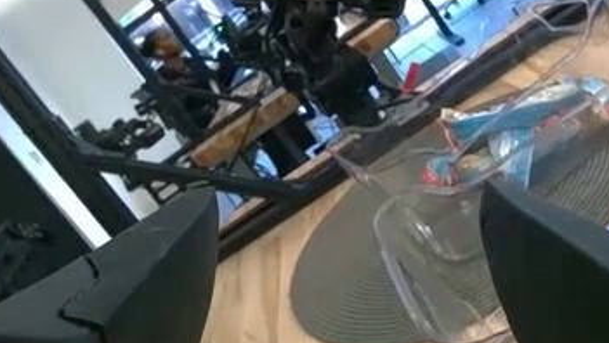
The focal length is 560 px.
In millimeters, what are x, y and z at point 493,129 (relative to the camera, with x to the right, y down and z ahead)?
(170, -39, 505)

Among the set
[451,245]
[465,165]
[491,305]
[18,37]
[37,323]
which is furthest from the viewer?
[18,37]

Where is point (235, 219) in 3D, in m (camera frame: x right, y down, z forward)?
(-0.103, 0.069, 0.858)

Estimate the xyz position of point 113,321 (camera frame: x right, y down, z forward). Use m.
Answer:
(-0.021, 0.016, 0.064)

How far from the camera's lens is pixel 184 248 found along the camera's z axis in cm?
8.5

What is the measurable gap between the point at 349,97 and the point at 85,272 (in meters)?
0.693

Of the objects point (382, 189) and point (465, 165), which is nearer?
point (465, 165)

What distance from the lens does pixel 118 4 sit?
10.304 ft

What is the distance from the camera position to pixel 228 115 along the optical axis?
1938 millimetres

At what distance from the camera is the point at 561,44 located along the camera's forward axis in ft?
2.302

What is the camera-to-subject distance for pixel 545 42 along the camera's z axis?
73.3 cm

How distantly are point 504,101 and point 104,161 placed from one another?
1.703 ft

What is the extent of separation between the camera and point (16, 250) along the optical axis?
84.1 centimetres

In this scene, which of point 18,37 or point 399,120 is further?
point 18,37

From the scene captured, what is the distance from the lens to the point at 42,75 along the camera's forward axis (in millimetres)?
3251

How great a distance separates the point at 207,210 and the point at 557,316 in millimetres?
56

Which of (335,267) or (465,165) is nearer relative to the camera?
(465,165)

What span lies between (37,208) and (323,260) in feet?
8.899

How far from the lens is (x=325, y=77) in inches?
28.26

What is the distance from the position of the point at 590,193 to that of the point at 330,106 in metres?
0.381

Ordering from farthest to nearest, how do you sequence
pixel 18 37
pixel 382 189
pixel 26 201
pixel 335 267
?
pixel 18 37, pixel 26 201, pixel 382 189, pixel 335 267

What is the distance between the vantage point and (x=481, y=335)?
381 millimetres
